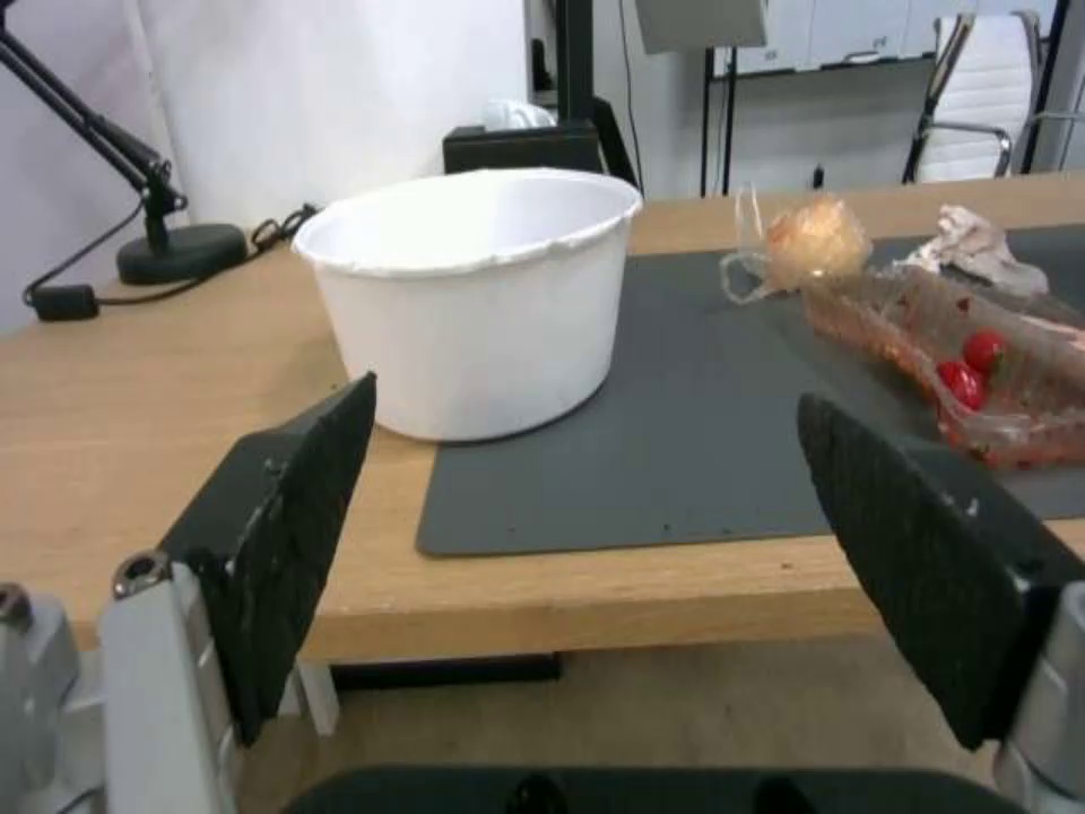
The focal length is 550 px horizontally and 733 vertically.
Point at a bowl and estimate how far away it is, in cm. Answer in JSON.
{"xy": [475, 299], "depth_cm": 28.6}
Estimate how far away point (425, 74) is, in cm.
78.5
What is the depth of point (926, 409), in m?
0.335
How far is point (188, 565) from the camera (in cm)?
7.3
